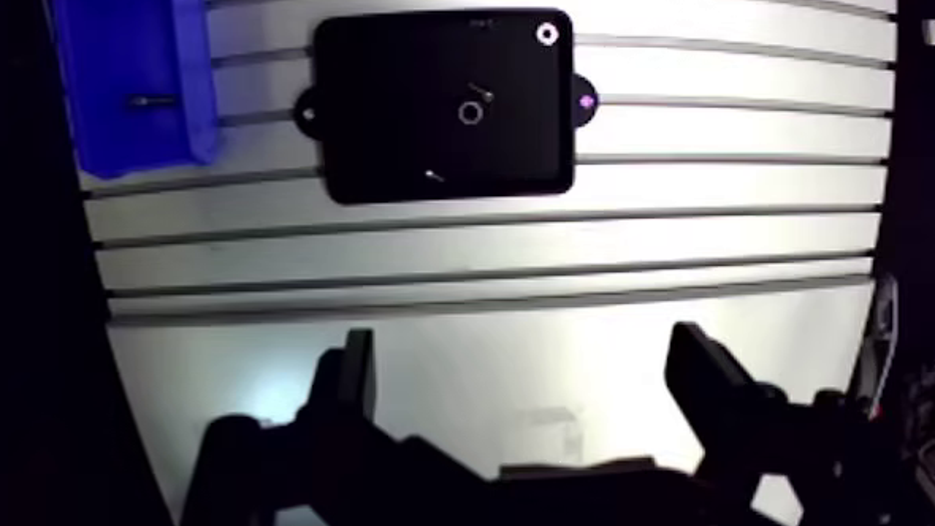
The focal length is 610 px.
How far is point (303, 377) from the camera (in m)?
0.559
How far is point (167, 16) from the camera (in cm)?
44.2
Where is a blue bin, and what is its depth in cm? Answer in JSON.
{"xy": [121, 48], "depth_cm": 44.8}
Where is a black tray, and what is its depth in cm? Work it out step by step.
Position in the image: (381, 80)
Edge pixels: (293, 113), (594, 97)
Span in the image = √((594 − 293)² + (113 − 97)²) = 301 px
Actual span ≈ 24.1 cm
Depth = focal length × actual span ÷ span in the image = 610 × 24.1 ÷ 301 = 48.8 cm
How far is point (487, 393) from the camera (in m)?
0.565
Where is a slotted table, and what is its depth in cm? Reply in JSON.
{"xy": [541, 252], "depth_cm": 52.1}
